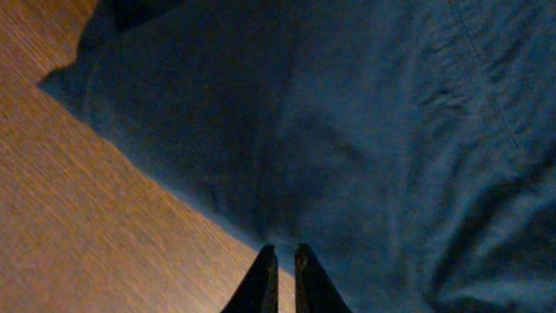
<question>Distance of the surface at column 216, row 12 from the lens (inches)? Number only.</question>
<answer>5.1</answer>
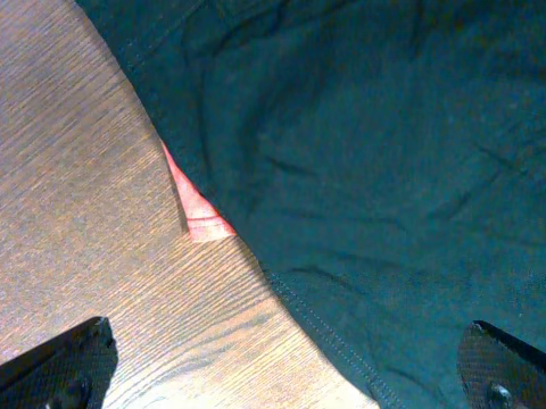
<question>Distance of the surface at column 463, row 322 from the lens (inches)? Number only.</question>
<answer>10.0</answer>
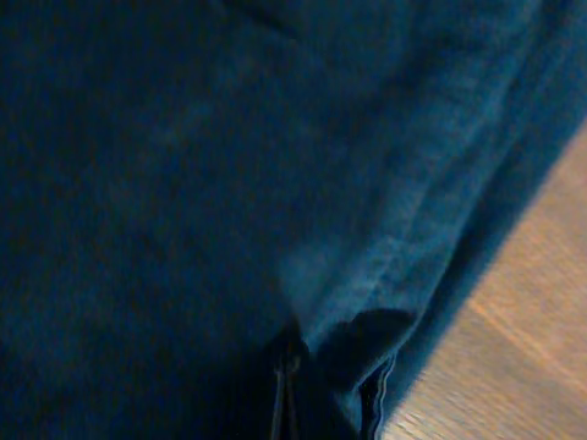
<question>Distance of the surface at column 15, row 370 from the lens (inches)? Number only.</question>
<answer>4.3</answer>
